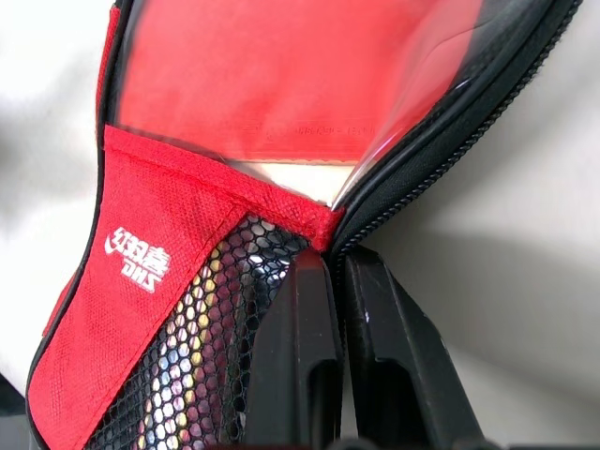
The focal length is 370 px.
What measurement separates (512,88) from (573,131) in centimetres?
2.9

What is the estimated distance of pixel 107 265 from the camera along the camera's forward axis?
13.3cm

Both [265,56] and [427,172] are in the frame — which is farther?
[265,56]

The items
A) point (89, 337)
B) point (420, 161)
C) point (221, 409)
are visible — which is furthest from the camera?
point (89, 337)

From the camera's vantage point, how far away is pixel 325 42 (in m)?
0.108

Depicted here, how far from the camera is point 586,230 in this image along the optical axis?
8.5 cm

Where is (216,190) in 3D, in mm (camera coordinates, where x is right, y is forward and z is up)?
(-24, 114, 11)

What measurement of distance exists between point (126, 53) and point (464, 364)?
0.544ft

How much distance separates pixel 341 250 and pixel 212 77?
83 millimetres

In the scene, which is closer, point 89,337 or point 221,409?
point 221,409

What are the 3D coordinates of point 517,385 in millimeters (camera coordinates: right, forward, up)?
(54, 89, -39)

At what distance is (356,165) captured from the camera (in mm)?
94

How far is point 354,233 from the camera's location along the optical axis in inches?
3.28

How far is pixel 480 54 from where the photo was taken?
0.232ft

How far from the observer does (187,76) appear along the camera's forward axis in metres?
0.136

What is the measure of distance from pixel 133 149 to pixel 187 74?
0.034m

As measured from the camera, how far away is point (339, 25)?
10.7 centimetres

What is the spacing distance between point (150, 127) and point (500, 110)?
119 mm

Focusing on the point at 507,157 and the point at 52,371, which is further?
the point at 52,371

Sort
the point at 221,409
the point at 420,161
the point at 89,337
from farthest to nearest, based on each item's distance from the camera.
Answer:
the point at 89,337 → the point at 221,409 → the point at 420,161

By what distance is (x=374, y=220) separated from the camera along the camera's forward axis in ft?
0.265

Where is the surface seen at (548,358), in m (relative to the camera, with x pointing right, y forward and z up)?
(0.060, 0.087, -0.032)

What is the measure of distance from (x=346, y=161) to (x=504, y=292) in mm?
52
